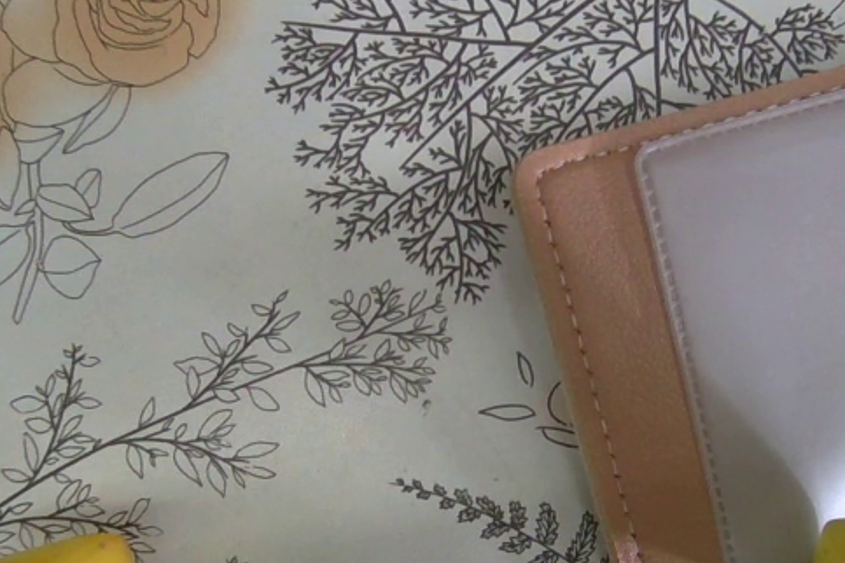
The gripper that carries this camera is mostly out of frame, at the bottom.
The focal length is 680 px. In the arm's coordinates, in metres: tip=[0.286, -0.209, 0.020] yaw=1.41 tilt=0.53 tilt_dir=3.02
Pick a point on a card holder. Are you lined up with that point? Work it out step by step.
Card holder: at (775, 268)
Where the gripper would land: (474, 550)
Error right in the picture ~ 0.045 m
Error up in the picture ~ 0.041 m
Picture right, in the arm's axes = (cos(yaw), sin(yaw)) = (cos(1.41), sin(1.41)) = (0.160, 0.987)
Picture up, in the arm's axes = (-sin(yaw), cos(yaw)) = (-0.987, 0.160)
Move = error right * picture right + error up * picture up = 0.045 * (0.160, 0.987) + 0.041 * (-0.987, 0.160) = (-0.033, 0.051) m
Goal = tip + move = (0.286, -0.209) + (-0.033, 0.051) = (0.253, -0.158) m
Distance to move = sqrt((-0.033)**2 + 0.051**2) = 0.061 m
Lined up (within 0.02 m)? 0.061 >= 0.02, so no
